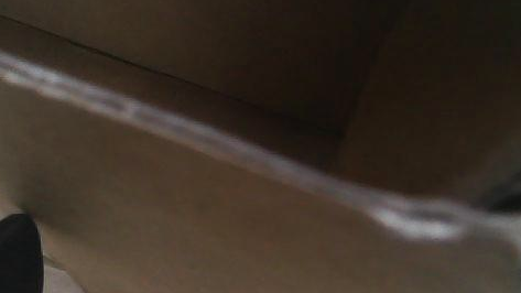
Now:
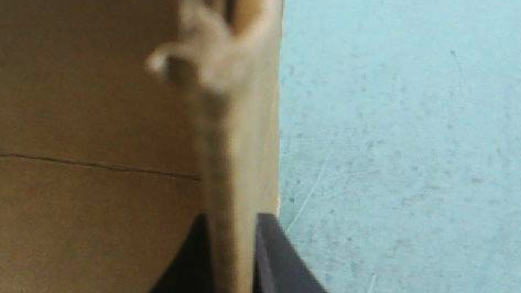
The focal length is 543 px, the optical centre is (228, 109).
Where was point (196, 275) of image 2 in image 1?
on the gripper
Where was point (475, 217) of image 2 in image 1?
out of view
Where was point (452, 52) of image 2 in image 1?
out of view
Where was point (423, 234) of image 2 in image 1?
out of view
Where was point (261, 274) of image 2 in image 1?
on the gripper
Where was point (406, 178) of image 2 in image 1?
out of view
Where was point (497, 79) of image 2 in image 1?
out of view
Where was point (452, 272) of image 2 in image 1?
out of view
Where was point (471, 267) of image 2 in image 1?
out of view
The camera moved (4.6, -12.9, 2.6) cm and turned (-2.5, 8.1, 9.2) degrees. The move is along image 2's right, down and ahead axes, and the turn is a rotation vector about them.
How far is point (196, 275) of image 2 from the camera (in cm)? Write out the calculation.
In image 1: it moves with the camera, so can't triangulate
Depth by eye ≈ 9.1 cm
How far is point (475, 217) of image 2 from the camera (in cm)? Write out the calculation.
In image 1: out of view, so can't triangulate
Depth by eye ≈ 25.3 cm
